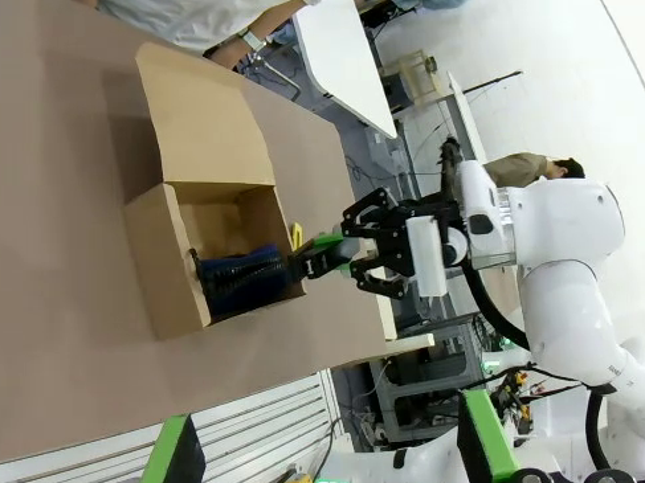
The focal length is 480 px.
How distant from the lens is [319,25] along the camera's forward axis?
4.555 ft

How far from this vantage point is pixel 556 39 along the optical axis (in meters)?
3.91

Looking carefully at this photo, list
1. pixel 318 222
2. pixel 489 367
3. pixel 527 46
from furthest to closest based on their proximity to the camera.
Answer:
pixel 527 46, pixel 489 367, pixel 318 222

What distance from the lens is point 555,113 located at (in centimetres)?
391.5

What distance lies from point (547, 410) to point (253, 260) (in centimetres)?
249.8

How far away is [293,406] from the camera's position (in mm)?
978

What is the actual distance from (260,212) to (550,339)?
0.48 m

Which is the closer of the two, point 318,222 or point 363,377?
point 318,222

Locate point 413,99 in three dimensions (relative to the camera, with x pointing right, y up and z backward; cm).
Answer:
(85.0, 133.2, -432.2)

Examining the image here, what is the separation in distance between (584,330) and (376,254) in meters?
0.26

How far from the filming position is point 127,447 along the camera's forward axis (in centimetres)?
62.4

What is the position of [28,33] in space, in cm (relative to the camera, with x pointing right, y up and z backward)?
(-37.6, 27.6, -50.0)

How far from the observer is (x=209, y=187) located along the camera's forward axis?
647mm

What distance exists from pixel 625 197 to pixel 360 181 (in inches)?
91.34

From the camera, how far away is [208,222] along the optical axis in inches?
28.54

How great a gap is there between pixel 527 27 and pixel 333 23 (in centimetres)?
348.7

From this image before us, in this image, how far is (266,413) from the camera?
90.8cm

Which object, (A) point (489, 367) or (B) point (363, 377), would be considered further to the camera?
(B) point (363, 377)

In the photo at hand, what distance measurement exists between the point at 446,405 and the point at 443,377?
0.28 meters

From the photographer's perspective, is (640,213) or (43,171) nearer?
(43,171)

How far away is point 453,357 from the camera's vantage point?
2539 mm

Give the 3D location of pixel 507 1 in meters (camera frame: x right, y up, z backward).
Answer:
(1.834, 2.418, -4.154)

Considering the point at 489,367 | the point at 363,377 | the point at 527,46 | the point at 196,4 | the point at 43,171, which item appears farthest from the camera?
the point at 527,46
